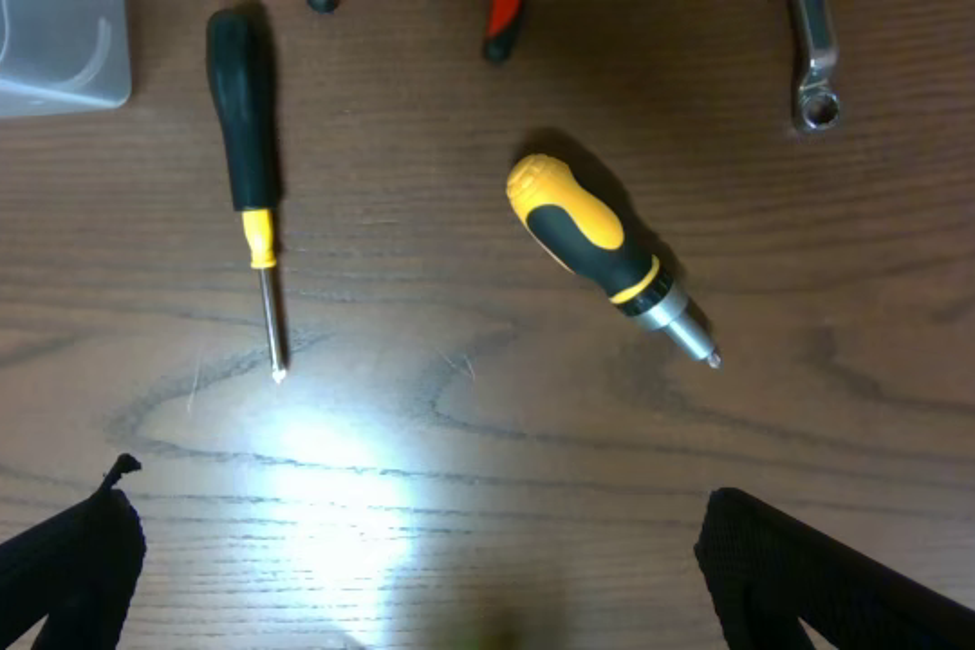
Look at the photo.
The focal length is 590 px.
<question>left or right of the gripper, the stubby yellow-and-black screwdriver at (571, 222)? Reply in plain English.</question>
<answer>Compared with the jaws, the stubby yellow-and-black screwdriver at (571, 222) is off to the right.</answer>
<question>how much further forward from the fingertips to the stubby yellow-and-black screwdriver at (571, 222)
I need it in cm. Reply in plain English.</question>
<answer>Along where the gripper points, the separation between its tips and the stubby yellow-and-black screwdriver at (571, 222) is 14 cm.</answer>
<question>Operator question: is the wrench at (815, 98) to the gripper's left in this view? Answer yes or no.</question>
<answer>No</answer>
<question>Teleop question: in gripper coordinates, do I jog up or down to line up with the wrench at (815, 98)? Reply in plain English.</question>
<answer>In gripper coordinates, pointing straight at the wrench at (815, 98) requires the gripper to move up.</answer>
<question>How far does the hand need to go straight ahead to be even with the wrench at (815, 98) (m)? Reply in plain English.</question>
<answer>In the pointing direction, the distance still to close between the jaws and the wrench at (815, 98) is 0.17 m.</answer>
